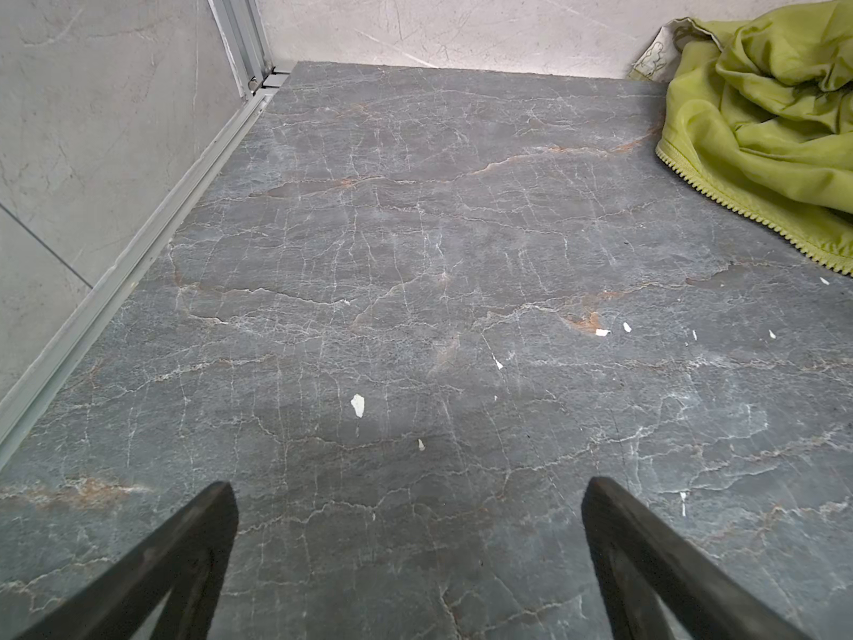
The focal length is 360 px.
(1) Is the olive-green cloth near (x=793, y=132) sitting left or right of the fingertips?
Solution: right
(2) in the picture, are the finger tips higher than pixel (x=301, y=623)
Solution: yes
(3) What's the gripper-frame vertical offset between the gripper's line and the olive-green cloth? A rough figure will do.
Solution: 8 cm up
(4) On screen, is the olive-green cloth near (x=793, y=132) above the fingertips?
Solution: yes
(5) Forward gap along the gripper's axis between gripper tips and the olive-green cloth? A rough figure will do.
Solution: around 19 cm
